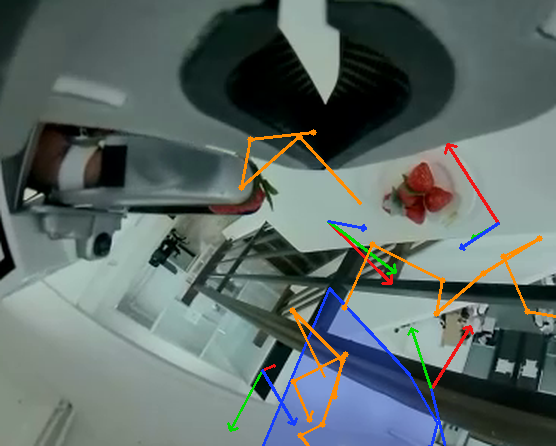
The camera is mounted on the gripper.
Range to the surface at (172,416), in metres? 2.58 meters
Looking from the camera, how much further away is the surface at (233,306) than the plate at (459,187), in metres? 0.89 meters
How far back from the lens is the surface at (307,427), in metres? 3.20 meters
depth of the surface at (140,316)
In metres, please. 4.96 meters
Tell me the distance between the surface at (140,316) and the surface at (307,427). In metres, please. 4.61 meters
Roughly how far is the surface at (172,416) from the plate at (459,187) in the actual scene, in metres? 4.22 meters
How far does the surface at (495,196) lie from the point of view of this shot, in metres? 0.20 meters
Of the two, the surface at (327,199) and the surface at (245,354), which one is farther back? the surface at (245,354)
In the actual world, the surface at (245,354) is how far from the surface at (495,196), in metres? 5.84 meters
